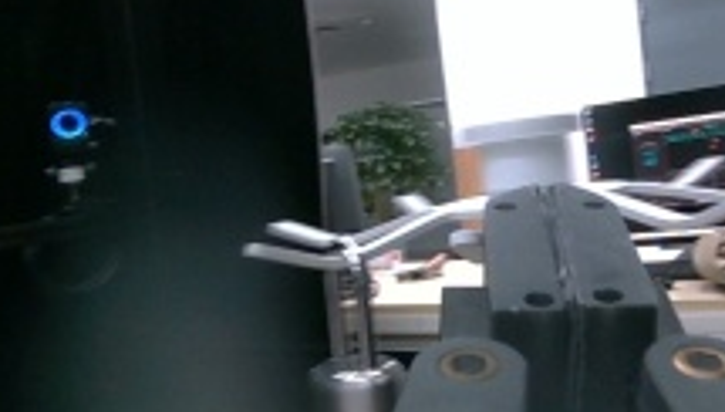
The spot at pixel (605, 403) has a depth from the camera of 0.08 meters.
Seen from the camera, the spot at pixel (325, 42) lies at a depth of 5.15 meters.
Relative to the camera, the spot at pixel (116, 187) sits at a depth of 1.56 meters.
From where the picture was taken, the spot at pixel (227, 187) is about 1.49 meters away.
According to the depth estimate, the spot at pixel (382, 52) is 4.94 meters from the camera.
